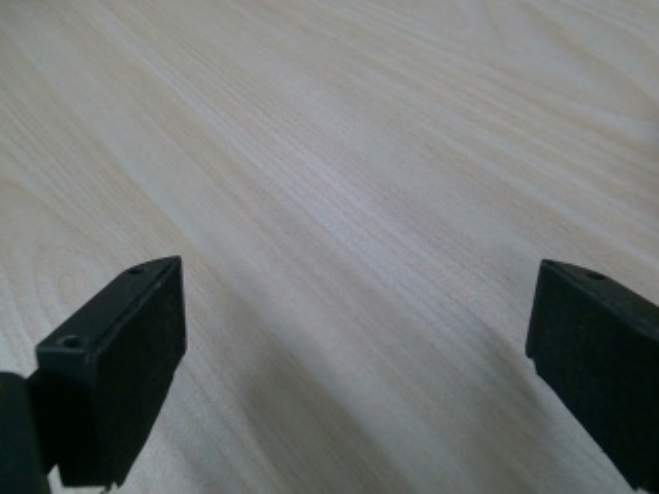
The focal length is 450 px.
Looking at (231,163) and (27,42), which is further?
(27,42)

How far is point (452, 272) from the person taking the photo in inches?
4.93

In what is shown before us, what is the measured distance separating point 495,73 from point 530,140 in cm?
3.1

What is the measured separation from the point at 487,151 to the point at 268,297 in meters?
0.082

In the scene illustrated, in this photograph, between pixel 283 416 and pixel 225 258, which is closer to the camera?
pixel 283 416

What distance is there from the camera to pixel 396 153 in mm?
145

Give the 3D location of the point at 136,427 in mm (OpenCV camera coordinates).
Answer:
(-31, 29, 71)

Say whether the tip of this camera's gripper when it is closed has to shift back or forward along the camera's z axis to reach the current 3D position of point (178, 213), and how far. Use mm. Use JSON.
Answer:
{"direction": "forward", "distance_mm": 29}

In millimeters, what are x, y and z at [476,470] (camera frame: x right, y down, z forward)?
(34, 51, 103)

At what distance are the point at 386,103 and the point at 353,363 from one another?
0.089m

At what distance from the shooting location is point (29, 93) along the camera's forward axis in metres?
0.174

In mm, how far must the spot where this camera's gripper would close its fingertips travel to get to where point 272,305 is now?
26

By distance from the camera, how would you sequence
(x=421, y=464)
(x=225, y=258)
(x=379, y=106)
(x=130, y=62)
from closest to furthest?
(x=421, y=464)
(x=225, y=258)
(x=379, y=106)
(x=130, y=62)

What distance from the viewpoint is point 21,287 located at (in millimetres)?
134

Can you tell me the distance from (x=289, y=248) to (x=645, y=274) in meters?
0.096

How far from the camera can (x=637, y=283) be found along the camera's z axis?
4.71 inches

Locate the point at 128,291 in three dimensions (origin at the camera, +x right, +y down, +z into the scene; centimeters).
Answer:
(-3.4, 0.8, 7.5)

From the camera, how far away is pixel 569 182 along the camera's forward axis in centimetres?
13.5

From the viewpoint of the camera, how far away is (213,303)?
12.7 cm

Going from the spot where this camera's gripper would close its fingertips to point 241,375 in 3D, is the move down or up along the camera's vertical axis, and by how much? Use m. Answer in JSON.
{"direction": "down", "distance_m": 0.027}

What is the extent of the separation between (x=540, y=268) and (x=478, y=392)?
0.126 feet

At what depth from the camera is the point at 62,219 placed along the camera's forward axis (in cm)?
14.5

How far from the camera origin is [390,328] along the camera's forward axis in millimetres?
120

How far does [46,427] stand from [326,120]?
0.122 m

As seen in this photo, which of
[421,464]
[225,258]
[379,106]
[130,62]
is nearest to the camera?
[421,464]

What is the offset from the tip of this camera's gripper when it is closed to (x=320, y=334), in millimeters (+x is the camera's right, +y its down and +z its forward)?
(-7, 17, 8)
